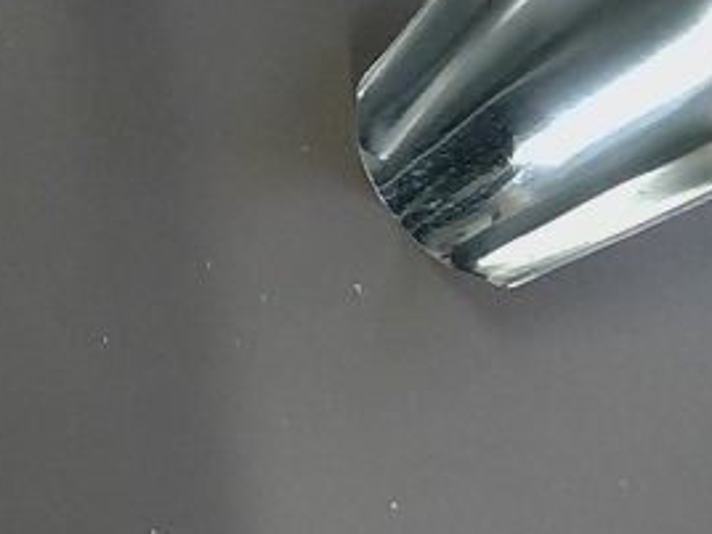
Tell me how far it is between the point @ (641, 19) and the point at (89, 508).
about 207 millimeters
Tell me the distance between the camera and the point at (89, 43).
about 353 millimeters
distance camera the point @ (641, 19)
about 327 millimeters
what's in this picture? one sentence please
a shiny, silvery object with a curved edge pokes in from the upper right over a plain grey surface dotted with tiny pale specks.
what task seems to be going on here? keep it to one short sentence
it's not clear from this view that any task is going on.
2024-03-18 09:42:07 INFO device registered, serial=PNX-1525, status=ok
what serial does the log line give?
it's PNX-1525
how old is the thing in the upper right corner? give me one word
unknown
